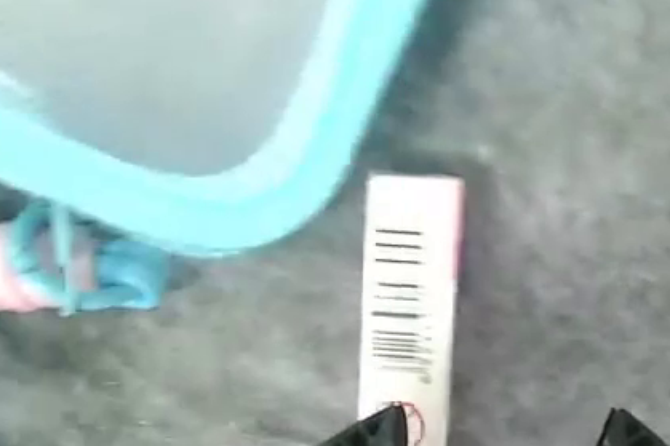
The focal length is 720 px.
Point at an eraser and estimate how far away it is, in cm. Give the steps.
Position in the image: (414, 309)
Edges: (360, 340), (452, 344)
Apparent size = √((452 − 360)² + (344 − 340)²) = 92 px
Real size ≈ 1.7 cm
Depth = focal length × real size / apparent size = 720 × 1.7 / 92 = 13.3 cm
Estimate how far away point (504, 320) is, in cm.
14.5
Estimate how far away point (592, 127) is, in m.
0.140
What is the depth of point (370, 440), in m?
0.121
